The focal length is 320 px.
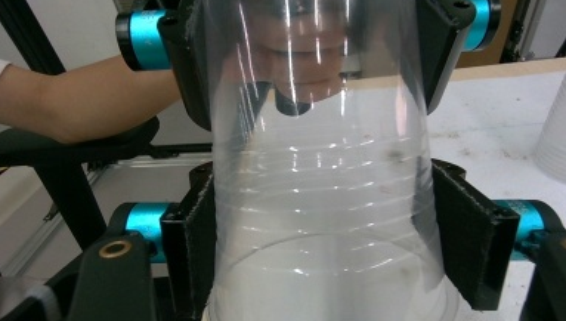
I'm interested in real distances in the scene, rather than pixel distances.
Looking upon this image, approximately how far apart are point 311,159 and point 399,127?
0.075ft

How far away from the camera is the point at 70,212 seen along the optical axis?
478mm

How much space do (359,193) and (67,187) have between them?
501 millimetres

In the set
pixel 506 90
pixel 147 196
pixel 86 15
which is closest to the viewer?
pixel 506 90

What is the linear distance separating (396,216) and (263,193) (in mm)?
31

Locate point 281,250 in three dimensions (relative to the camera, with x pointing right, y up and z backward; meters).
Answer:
(0.000, -0.020, -0.069)

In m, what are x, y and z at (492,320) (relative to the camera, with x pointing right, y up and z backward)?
(0.137, -0.104, -0.202)

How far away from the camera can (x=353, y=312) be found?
2.64 inches

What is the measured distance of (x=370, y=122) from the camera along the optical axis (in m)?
0.07

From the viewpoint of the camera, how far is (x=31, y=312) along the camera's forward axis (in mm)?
56

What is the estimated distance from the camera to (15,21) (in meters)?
1.14

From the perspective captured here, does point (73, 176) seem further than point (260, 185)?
Yes

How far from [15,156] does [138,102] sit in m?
0.19

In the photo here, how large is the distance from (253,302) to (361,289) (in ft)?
0.08

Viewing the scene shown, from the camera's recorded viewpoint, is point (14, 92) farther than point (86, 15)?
No

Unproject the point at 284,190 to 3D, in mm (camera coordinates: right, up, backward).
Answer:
(0, -6, -70)

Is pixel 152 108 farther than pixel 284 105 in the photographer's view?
Yes

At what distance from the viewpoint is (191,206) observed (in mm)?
75

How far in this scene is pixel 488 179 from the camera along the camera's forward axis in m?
0.30

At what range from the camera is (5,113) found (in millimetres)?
361

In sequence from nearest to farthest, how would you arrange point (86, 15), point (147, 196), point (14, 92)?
point (14, 92), point (147, 196), point (86, 15)

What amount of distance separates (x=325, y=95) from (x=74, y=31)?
2.67 meters

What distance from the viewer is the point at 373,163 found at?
7.1 cm
